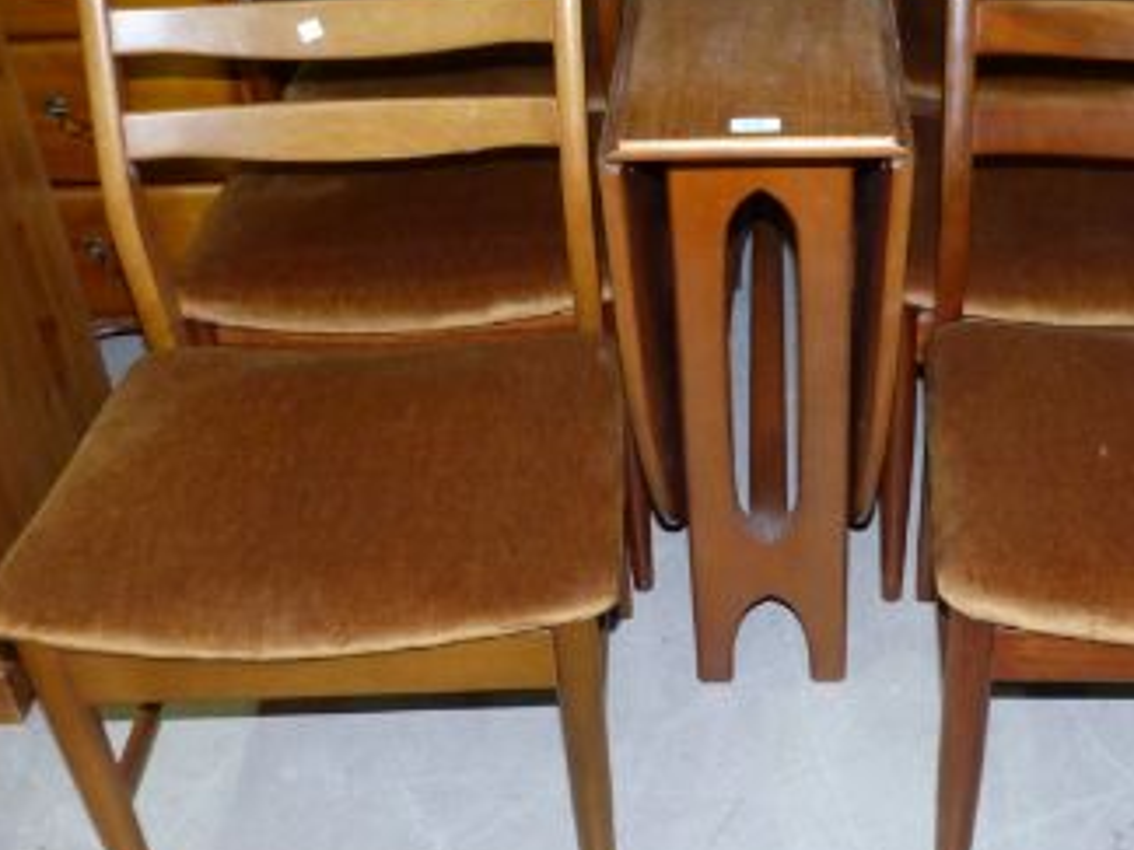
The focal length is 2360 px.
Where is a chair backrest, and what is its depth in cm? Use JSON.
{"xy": [330, 117], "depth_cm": 208.6}
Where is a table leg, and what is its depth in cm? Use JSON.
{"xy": [824, 407], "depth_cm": 214.4}
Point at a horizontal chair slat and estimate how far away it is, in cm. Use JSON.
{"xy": [334, 26], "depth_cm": 207.5}
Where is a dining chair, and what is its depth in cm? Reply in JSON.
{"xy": [330, 445], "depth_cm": 201.5}
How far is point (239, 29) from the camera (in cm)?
206.7
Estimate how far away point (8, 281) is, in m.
2.335
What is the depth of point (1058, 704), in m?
2.374
